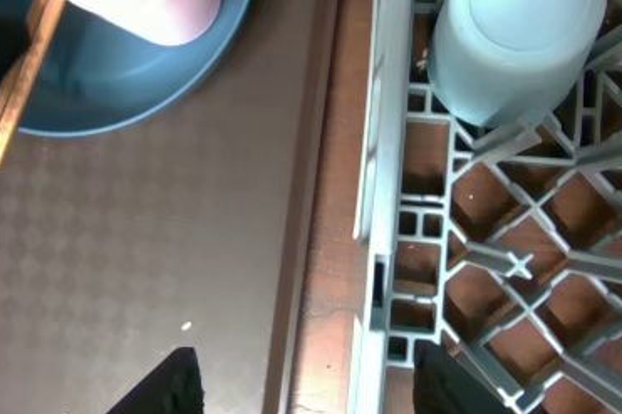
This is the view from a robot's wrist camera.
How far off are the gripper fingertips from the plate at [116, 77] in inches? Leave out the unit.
10.8
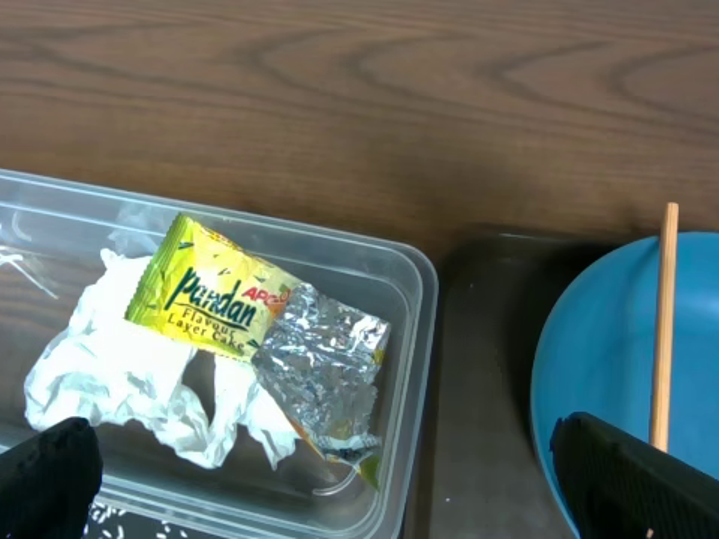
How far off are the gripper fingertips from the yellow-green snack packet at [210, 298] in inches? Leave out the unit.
6.2
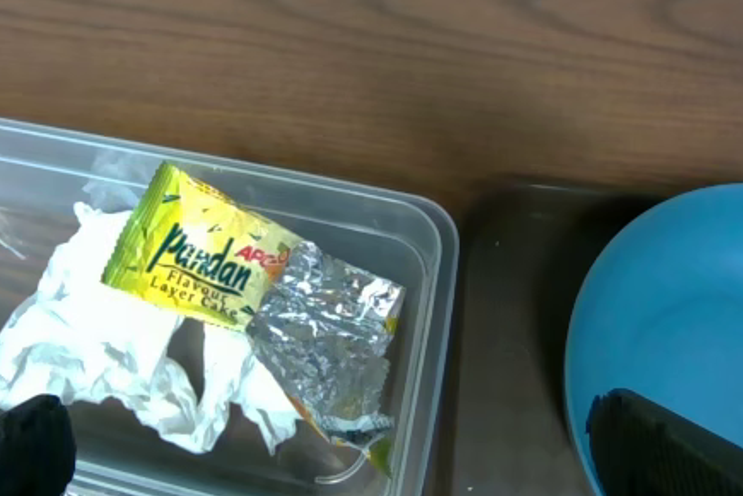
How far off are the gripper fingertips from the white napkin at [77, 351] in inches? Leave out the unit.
7.9
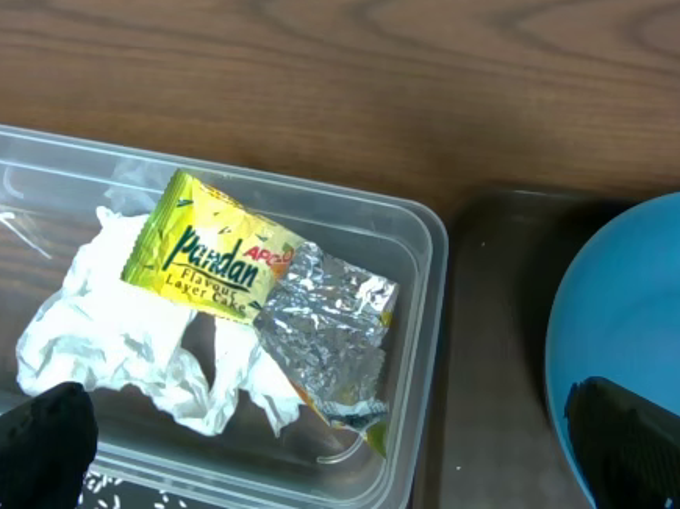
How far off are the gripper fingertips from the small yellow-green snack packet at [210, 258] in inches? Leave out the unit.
6.2
